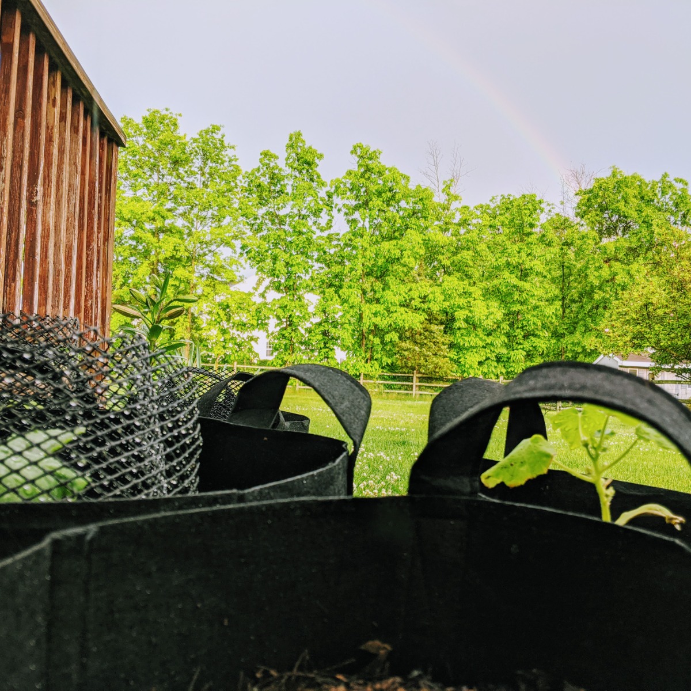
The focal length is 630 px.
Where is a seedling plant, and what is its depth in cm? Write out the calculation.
Position in the image: (596, 452)
Opposite edges: (483, 473), (674, 449)
Apparent size = sqrt((674 - 483)^2 + (473 - 449)^2) = 193 px
Actual size ≈ 16.3 cm
Distance from the camera = focal length * actual size / apparent size = 630 * 16.3 / 193 = 53.2 cm
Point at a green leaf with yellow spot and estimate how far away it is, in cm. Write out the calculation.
Position in the image: (521, 463)
Opposite edges: (484, 485), (552, 445)
Apparent size = sqrt((552 - 484)^2 + (485 - 445)^2) = 79 px
Actual size ≈ 6.6 cm
Distance from the camera = focal length * actual size / apparent size = 630 * 6.6 / 79 = 52.6 cm
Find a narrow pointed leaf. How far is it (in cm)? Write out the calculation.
Position in the image: (652, 512)
Opposite edges: (622, 513), (685, 519)
Apparent size = sqrt((685 - 622)^2 + (519 - 513)^2) = 63 px
Actual size ≈ 5.2 cm
Distance from the camera = focal length * actual size / apparent size = 630 * 5.2 / 63 = 52.0 cm
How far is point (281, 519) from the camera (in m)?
0.40
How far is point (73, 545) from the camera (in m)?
0.34
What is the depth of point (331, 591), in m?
0.42
